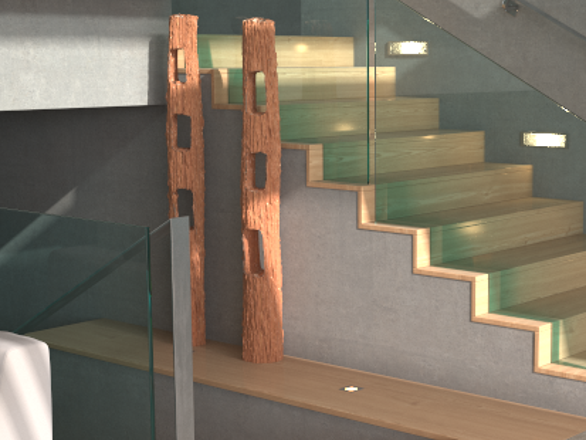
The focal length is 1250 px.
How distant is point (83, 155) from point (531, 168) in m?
2.91

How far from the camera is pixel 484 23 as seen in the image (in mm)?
6839

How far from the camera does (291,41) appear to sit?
604cm

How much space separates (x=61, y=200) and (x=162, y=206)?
2.84 feet

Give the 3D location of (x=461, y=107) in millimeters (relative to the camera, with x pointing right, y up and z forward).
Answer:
(728, 487, 5370)

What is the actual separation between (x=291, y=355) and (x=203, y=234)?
0.77 m

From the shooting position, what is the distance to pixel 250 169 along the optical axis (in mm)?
6000

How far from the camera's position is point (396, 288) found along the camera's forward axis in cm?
562

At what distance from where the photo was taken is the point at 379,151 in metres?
5.72

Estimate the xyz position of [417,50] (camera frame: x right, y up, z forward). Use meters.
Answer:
(0.55, 0.75, 5.51)

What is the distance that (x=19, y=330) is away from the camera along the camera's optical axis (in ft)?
13.3

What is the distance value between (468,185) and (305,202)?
0.90 meters

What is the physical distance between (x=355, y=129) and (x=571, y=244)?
4.10 feet

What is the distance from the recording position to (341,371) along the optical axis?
583 centimetres

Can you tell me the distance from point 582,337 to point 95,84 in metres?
2.66

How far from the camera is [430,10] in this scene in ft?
23.3

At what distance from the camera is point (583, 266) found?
16.5 ft

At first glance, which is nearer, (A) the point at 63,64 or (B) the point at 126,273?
(B) the point at 126,273

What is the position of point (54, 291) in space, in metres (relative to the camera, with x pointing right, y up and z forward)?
(-0.72, -0.22, 3.90)
